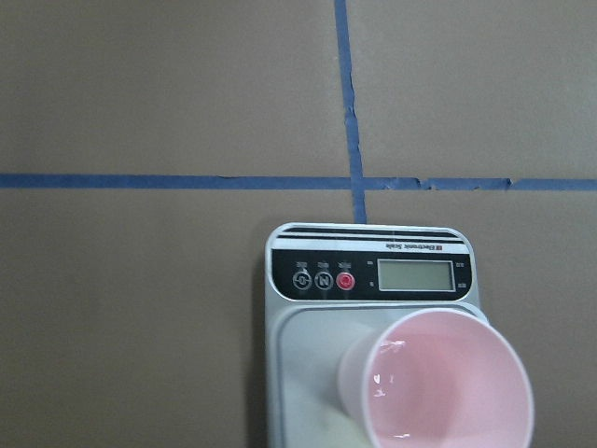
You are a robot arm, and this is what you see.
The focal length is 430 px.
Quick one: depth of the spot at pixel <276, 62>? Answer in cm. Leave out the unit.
34.2
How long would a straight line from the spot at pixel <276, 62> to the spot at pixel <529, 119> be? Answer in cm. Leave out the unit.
21.8
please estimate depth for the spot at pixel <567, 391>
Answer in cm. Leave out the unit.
32.0
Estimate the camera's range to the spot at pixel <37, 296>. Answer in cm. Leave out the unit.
27.8
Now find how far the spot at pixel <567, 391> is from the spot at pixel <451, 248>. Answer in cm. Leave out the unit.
14.0
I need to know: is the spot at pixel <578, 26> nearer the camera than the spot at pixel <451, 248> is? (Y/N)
N
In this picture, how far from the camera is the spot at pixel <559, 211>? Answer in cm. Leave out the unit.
35.2
